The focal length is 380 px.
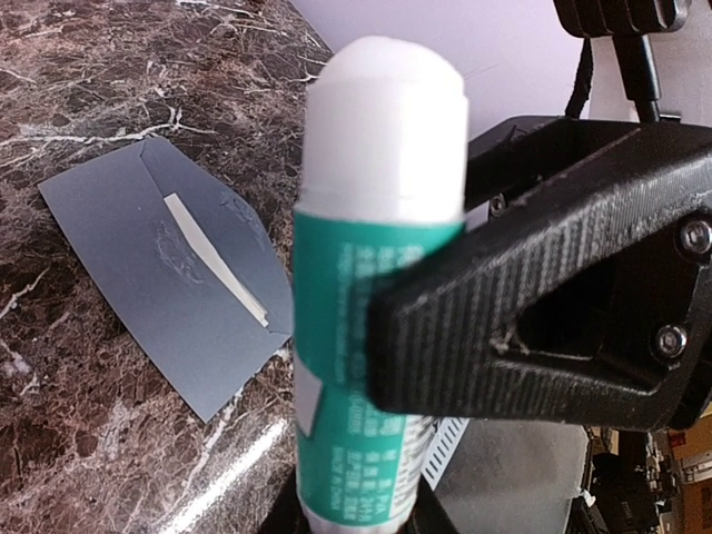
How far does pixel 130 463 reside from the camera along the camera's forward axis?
0.198 m

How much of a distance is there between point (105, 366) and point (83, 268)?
0.071 metres

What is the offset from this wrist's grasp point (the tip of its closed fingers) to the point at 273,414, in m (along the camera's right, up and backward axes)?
(-0.060, -0.061, -0.191)

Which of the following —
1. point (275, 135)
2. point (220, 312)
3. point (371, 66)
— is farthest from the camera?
point (275, 135)

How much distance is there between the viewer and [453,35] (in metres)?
0.568

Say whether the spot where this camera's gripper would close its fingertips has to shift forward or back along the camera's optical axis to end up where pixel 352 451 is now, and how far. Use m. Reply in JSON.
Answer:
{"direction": "back", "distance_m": 0.042}

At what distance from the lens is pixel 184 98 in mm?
350

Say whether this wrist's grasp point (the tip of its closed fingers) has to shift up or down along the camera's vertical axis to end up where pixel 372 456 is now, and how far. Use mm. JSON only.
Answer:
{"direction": "up", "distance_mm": 27}

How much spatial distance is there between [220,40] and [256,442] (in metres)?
0.476

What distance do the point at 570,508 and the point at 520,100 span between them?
748 mm

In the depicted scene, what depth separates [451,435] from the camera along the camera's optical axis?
1.324ft

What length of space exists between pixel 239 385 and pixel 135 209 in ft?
0.525

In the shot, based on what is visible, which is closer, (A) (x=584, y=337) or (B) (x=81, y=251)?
(A) (x=584, y=337)

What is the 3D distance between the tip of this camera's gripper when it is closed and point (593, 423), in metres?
0.062

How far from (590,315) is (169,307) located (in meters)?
0.260

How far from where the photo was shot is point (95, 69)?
0.937 ft

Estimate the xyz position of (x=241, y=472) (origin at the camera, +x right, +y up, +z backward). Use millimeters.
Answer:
(-76, -149, -245)

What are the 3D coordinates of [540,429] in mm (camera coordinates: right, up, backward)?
(330, -275, -553)

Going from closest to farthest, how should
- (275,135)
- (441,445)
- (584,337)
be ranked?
(584,337) < (441,445) < (275,135)

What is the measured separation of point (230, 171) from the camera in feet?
1.168

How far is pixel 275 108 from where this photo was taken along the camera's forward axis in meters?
0.443

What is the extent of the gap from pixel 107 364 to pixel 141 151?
18.4 centimetres

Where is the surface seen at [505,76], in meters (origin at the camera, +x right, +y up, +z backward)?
(0.270, 0.325, -0.553)

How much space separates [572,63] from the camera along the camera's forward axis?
0.483m

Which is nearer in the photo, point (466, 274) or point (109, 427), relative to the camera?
point (466, 274)

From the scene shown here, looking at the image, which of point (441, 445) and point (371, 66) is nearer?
point (371, 66)

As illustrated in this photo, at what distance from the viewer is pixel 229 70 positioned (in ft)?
1.365
